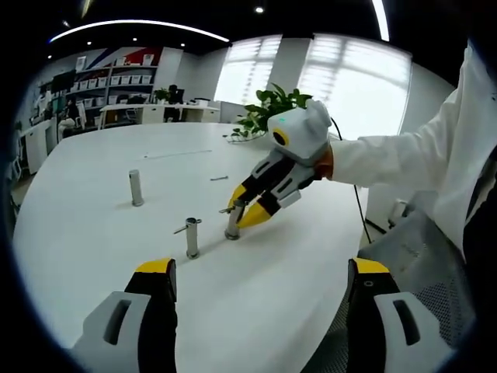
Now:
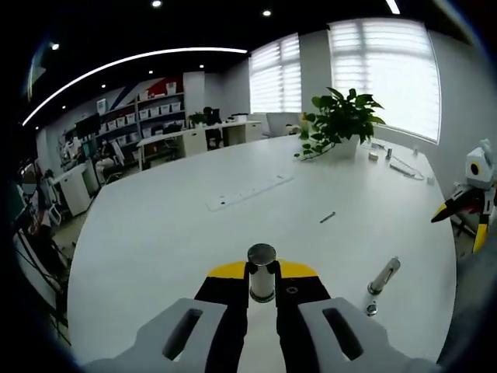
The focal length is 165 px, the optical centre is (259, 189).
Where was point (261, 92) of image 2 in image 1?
[229, 83]
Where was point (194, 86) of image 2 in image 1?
[169, 63]
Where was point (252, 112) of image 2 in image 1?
[215, 99]
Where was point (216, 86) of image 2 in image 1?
[190, 67]
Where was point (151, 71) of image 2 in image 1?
[135, 39]
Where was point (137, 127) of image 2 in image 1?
[105, 93]
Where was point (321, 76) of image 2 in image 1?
[288, 79]
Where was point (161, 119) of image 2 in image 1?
[129, 89]
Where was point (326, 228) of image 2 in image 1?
[210, 184]
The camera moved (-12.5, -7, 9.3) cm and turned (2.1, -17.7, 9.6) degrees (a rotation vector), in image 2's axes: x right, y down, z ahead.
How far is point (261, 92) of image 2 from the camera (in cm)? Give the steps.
Match in image 1: (229, 83)
Lens distortion: too large to triangulate
Depth by eye ≈ 352.2 cm
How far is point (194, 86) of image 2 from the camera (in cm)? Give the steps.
Match in image 1: (169, 63)
Lens distortion: too large to triangulate
Depth by eye ≈ 418.0 cm
